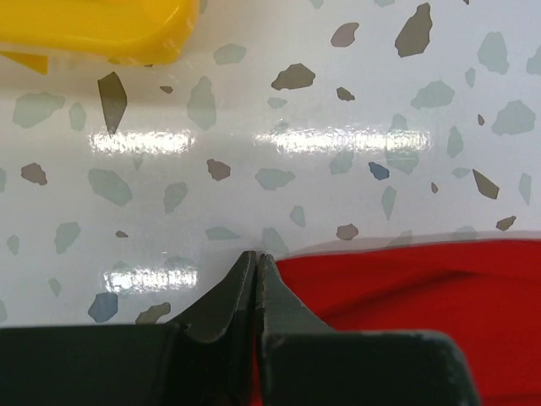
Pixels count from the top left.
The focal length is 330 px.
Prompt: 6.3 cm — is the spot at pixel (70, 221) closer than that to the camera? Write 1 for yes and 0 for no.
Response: 0

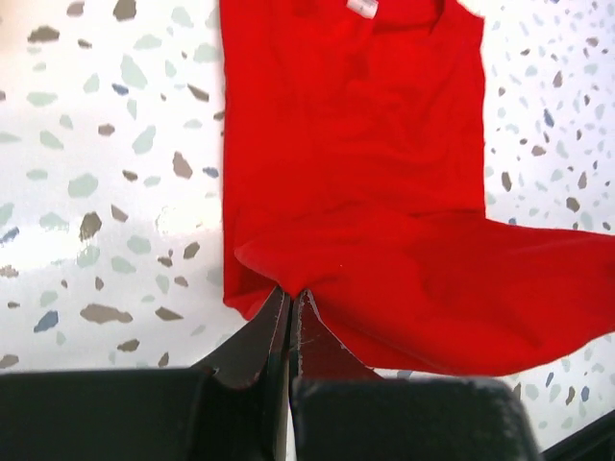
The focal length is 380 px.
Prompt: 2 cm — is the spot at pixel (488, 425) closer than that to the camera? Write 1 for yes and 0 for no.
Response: 0

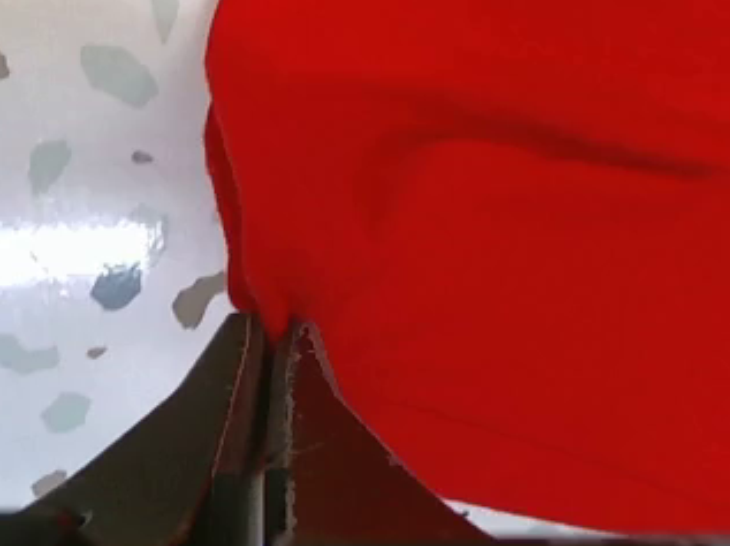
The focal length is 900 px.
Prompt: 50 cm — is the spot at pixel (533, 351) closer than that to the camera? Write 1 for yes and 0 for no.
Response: 1

